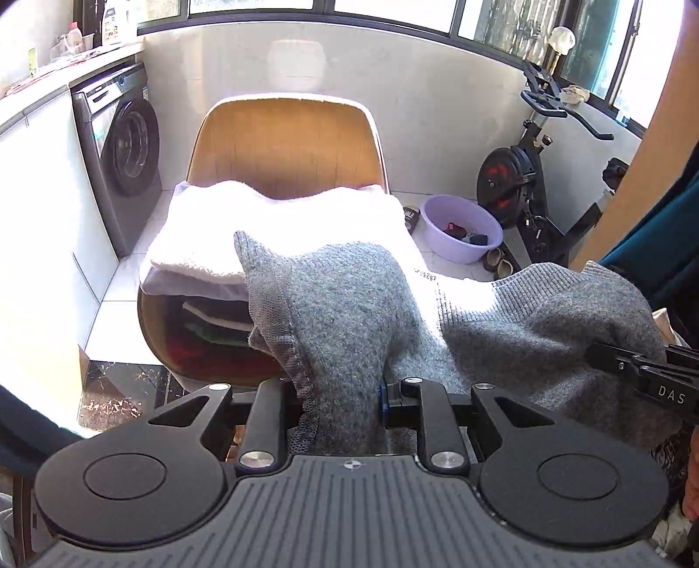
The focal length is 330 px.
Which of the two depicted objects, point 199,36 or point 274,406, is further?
point 199,36

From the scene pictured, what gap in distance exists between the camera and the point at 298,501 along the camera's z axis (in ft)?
0.159

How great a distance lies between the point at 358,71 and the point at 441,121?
0.525m

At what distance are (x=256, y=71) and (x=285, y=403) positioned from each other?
161.8 centimetres

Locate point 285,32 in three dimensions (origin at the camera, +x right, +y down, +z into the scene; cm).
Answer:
(-30.0, -116.4, 112.5)

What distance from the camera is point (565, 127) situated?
124.8cm

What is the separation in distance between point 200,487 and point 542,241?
1478 mm

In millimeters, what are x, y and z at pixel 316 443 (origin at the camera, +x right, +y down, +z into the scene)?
(-12, 52, 105)

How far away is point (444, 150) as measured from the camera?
1685 millimetres

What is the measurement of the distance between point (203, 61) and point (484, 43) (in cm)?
144.8

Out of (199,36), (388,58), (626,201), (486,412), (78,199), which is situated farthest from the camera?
(388,58)

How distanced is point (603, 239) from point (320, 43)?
1.387 m

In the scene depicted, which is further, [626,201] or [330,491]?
[626,201]

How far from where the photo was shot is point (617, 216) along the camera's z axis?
644 millimetres

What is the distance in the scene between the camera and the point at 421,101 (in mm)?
1461

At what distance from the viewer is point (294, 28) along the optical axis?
1117 mm

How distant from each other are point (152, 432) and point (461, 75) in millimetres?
1836

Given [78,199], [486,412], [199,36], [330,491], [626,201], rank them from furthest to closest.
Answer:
[199,36] → [78,199] → [626,201] → [486,412] → [330,491]

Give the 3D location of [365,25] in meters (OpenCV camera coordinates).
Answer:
(0.062, -1.248, 1.174)

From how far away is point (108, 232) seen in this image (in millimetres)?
1102

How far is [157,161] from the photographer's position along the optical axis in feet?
4.514

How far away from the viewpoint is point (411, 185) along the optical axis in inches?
71.66

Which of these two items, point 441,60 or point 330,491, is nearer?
point 330,491
